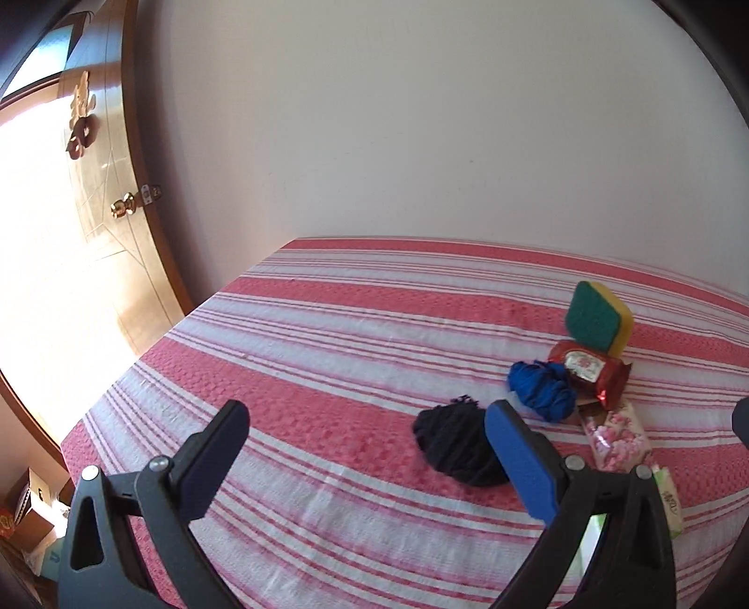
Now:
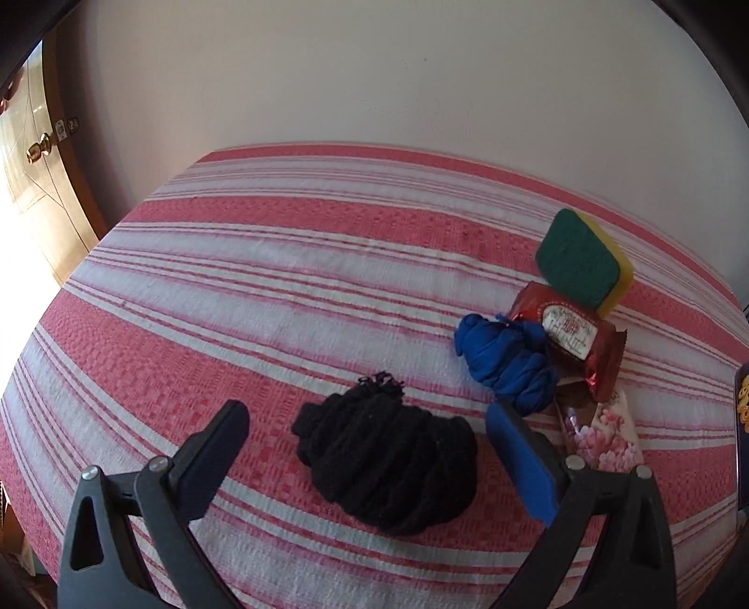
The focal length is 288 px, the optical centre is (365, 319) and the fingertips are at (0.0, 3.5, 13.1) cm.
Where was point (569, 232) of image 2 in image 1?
[585, 299]
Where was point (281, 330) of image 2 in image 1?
[390, 379]
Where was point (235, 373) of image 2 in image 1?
[358, 405]
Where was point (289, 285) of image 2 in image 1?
[390, 350]
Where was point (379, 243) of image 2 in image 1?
[451, 322]
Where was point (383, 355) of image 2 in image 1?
[461, 393]
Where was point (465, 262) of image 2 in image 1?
[513, 331]
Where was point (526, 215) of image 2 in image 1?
[561, 290]
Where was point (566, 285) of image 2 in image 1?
[585, 337]
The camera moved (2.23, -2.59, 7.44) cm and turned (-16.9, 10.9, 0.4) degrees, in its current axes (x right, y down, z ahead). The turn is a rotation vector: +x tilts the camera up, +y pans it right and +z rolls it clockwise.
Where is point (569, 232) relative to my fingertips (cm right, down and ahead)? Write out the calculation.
In image 1: (585, 299)
Lens distortion: too large to triangulate
Depth ≈ 15.2 cm
Right of the camera ≈ 13.7 cm
Down from the camera ≈ -5.9 cm
Offset = (right, down, depth) - fingertips = (13.7, -5.9, 15.2) - (0.0, 3.5, 13.1) = (13.7, -9.4, 2.1) cm
Between the fingers? no
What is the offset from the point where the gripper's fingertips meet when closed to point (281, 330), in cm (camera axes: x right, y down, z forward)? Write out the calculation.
In image 1: (390, 379)
Lens distortion: small
Without the rotation = (390, 379) rotated by (16.9, -10.9, -0.4) degrees = (335, 293)
Disparity in x = 335 - 281 = 54 px
Pixels from centre = 335 - 365 = -30 px
Depth = (focal length × move right - pixels from centre × move ahead) / disparity = (288 × 2.23 - (-30) × 7.44) / 54 = (642.24 - (-223.2)) / 54 = 865.44 / 54 = 16.0 cm
Right of the camera = (x - centre x) × depth / focal length = (281 - 365) × 16.0 / 288 = -4.7 cm
Down from the camera = (y - centre y) × depth / focal length = (330 - 319) × 16.0 / 288 = 0.6 cm
Offset = (right, down, depth) - fingertips = (-4.7, 0.6, 16.0) - (0.0, 3.5, 13.1) = (-4.7, -2.9, 2.9) cm
Between the fingers? no
